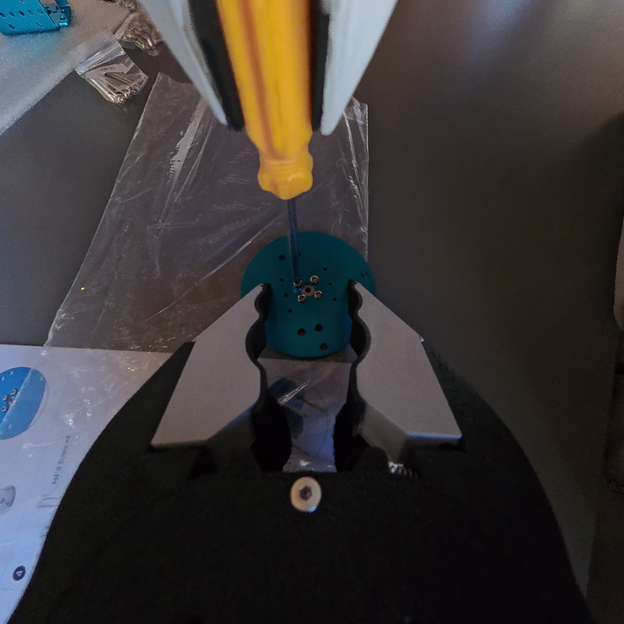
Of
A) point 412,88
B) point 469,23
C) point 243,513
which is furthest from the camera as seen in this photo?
point 469,23

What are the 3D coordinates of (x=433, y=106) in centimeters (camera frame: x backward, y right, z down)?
(-21.1, 9.8, -16.5)

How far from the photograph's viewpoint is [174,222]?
174mm

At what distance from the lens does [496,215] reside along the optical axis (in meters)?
0.181

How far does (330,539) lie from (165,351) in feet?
0.448

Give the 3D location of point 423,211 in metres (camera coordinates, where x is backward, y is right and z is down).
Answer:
(-0.181, 0.077, -0.069)

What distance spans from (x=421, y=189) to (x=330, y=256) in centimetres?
8.8

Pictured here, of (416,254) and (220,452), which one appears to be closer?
(220,452)

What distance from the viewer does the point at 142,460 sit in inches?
2.31

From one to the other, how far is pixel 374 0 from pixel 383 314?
0.283ft

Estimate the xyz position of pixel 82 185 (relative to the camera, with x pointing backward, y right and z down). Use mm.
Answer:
(-180, -158, -87)

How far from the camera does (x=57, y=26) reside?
0.724 ft

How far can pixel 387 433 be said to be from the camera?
0.216ft

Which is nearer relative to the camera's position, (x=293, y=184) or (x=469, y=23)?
(x=293, y=184)

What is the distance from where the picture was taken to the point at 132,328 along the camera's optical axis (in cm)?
15.2

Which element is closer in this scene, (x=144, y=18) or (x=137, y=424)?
(x=137, y=424)

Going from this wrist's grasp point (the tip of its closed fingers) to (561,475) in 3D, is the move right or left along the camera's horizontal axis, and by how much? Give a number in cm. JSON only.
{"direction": "right", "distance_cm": 12.8}

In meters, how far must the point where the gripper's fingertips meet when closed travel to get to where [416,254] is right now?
0.074

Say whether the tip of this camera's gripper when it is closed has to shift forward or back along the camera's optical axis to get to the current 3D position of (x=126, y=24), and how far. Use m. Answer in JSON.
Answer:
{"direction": "forward", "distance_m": 0.073}

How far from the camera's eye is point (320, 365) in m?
0.148

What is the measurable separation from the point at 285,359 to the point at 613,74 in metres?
0.370

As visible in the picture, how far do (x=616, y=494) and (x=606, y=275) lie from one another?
0.417ft

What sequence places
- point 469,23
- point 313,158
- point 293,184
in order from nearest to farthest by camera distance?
1. point 293,184
2. point 313,158
3. point 469,23

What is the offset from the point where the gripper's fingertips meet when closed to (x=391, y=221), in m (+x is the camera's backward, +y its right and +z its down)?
(-0.025, 0.054, -0.047)

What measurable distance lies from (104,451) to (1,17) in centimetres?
36.1

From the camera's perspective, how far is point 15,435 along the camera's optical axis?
0.134 m

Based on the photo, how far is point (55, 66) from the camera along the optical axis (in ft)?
0.686
